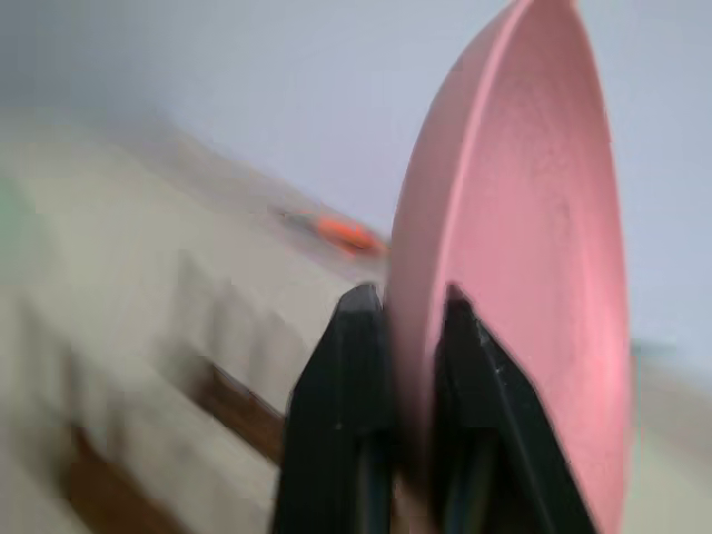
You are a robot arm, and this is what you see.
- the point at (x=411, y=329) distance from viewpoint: 3 inches
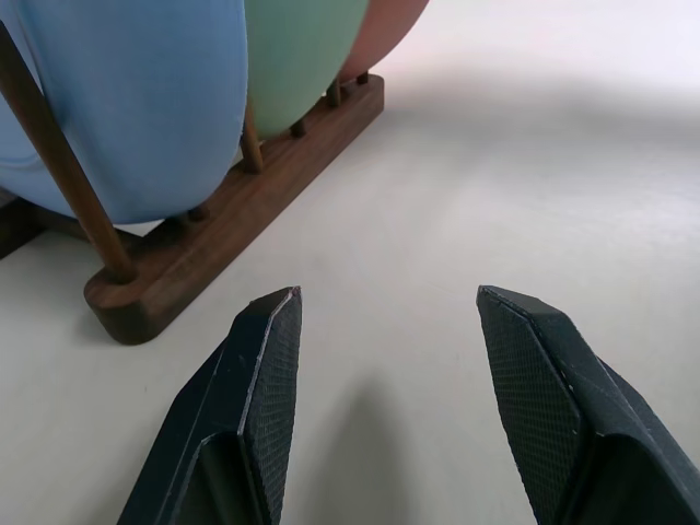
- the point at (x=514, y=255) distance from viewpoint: 7 inches
